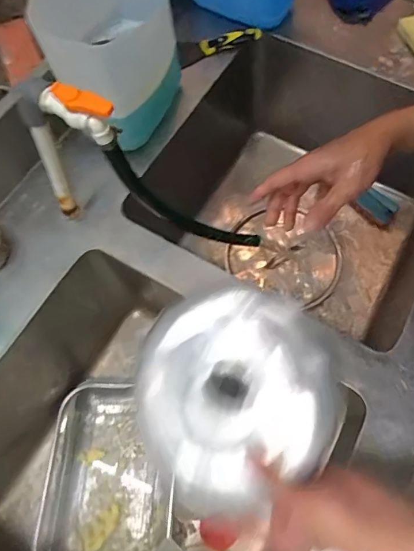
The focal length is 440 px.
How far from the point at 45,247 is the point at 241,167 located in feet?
1.77

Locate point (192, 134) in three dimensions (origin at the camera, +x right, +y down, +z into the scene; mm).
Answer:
(-31, -314, 967)

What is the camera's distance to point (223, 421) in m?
0.42

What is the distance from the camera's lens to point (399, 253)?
0.91 meters

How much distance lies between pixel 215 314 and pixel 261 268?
479 mm

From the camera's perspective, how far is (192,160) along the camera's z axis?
1013 mm

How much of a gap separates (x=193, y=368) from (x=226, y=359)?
0.03 metres

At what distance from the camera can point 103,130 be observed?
47.0cm

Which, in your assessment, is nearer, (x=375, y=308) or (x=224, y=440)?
(x=224, y=440)

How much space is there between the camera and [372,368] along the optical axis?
0.57m

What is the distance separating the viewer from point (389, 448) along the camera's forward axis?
532 mm

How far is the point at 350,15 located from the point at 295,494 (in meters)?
0.80

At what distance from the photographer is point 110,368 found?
35.20 inches

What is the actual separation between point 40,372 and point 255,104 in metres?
0.71

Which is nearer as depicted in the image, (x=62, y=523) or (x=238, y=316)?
(x=238, y=316)

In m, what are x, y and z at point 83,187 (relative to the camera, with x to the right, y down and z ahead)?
(-0.188, -0.138, 0.695)

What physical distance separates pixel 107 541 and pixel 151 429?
470 millimetres

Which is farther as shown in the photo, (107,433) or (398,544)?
(107,433)

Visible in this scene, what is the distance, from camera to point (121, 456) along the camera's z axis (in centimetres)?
84.0

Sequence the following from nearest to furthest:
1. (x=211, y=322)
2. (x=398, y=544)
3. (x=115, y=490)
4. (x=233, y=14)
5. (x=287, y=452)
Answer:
(x=398, y=544), (x=287, y=452), (x=211, y=322), (x=233, y=14), (x=115, y=490)

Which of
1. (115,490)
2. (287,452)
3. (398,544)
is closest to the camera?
(398,544)

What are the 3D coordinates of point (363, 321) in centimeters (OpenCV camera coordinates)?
(32.1, 9.3, 87.8)

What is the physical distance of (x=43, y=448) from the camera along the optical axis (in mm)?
862
